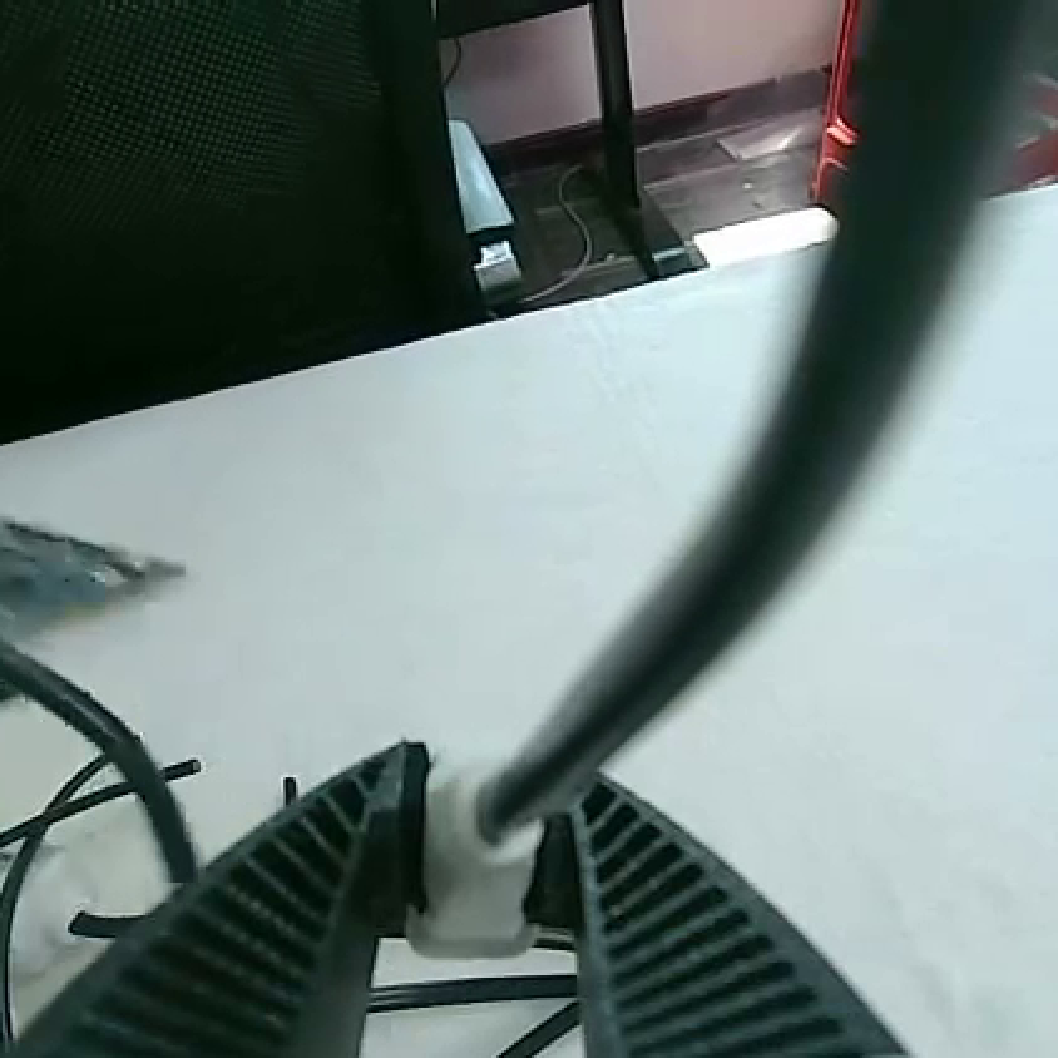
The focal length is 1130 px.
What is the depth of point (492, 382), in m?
0.45
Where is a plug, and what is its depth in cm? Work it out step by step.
Location: (457, 866)
Endpoints: (423, 862), (532, 879)
Apparent size = √((532 - 423)² + (879 - 862)²) = 110 px
Actual size ≈ 1.2 cm
Depth = focal length × actual size / apparent size = 1130 × 1.2 / 110 = 12.3 cm
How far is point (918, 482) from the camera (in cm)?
36.5
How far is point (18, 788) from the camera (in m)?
0.34
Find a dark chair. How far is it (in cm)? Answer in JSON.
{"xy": [81, 179], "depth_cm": 57.0}
